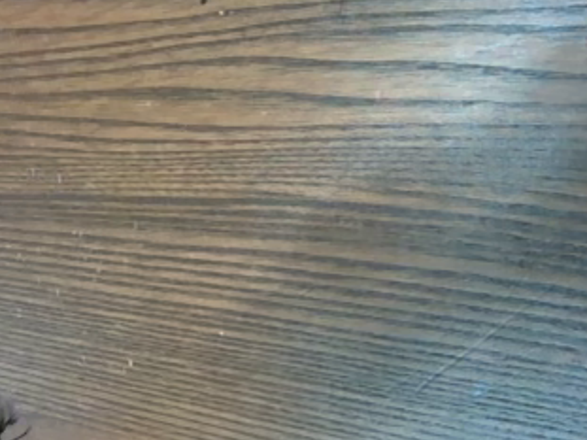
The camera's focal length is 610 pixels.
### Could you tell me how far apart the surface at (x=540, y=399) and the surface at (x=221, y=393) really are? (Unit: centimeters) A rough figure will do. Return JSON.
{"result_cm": 10}

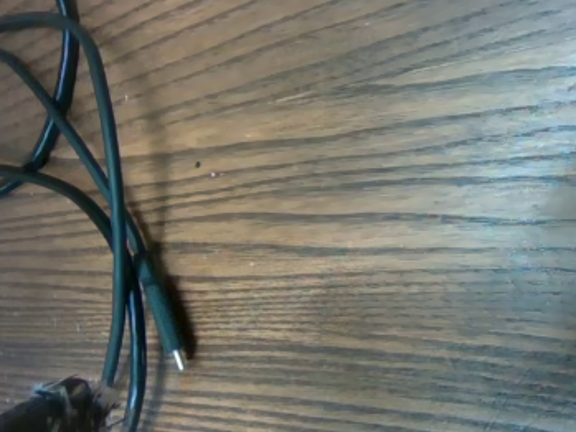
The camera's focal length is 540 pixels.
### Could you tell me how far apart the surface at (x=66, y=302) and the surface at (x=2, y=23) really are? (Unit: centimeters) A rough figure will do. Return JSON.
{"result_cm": 11}

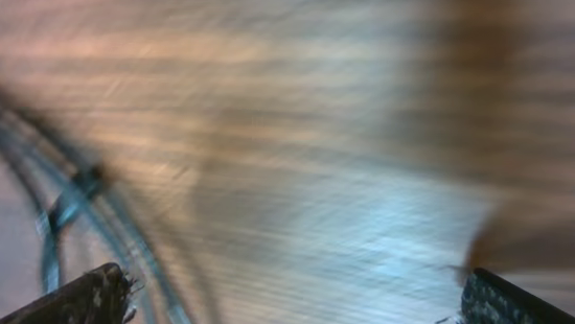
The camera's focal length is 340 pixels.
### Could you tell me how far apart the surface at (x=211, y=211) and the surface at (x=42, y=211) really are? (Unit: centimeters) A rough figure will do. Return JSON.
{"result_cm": 10}

